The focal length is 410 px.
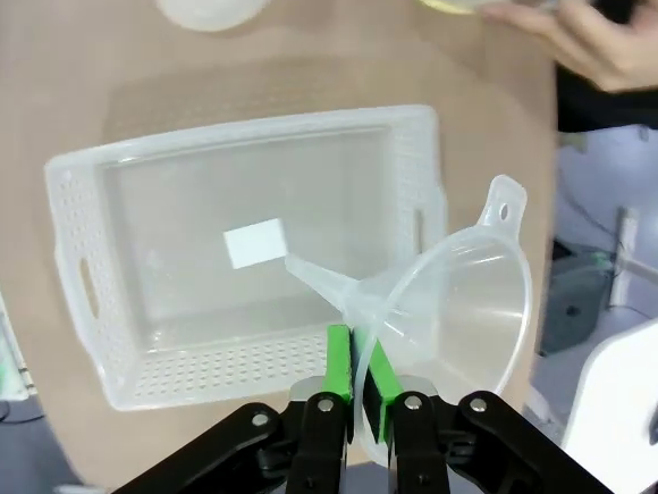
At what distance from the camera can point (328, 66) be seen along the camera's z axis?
33.1 centimetres

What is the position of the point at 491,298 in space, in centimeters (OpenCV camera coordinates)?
(7.2, 2.3, 17.1)

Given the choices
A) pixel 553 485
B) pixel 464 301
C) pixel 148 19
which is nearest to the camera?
pixel 553 485

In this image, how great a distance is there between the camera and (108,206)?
33.0 cm

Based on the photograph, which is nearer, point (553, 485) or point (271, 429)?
point (553, 485)

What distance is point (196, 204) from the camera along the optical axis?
1.134 feet

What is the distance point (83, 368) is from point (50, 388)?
0.191 feet

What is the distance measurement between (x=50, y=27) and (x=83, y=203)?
0.568ft

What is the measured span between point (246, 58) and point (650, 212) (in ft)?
6.395

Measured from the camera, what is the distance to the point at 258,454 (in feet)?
0.299

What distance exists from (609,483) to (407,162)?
86.1 cm

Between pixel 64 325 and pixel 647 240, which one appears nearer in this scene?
pixel 64 325

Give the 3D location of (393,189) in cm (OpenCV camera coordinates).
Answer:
(5.8, -5.3, 37.1)

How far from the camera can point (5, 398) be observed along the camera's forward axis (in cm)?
47.1

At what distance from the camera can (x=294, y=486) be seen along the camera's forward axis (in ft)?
0.249

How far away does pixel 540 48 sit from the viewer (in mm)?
355

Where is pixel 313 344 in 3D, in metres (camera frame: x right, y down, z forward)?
(-0.015, 0.091, 0.379)

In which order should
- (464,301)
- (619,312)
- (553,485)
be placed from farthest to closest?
(619,312) → (464,301) → (553,485)

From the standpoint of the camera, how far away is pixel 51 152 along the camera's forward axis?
0.307 meters

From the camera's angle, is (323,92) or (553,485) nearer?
(553,485)

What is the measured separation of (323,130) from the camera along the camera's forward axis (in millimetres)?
344

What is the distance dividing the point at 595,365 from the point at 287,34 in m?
0.596

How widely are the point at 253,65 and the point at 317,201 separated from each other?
13.2 cm
